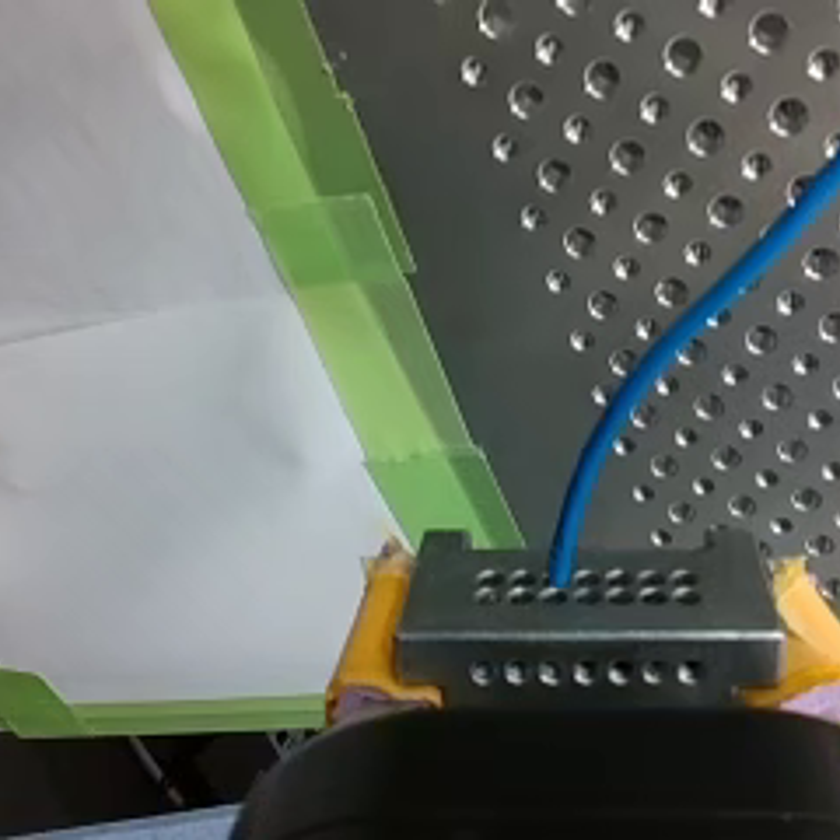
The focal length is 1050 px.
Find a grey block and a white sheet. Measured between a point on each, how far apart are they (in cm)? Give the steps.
Grey block: pixel (593, 607), depth ≈ 12.1 cm
White sheet: pixel (47, 351), depth ≈ 37.0 cm
Offset across the image ≈ 19.2 cm
Depth offset = 37.0 - 12.1 = 24.9 cm
Straight-line distance = √(offset across the image² + depth offset²) = √(19.2² + 24.9²) = 31.4 cm
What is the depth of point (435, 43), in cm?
25.8
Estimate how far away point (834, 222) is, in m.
0.266
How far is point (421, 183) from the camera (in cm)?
28.4
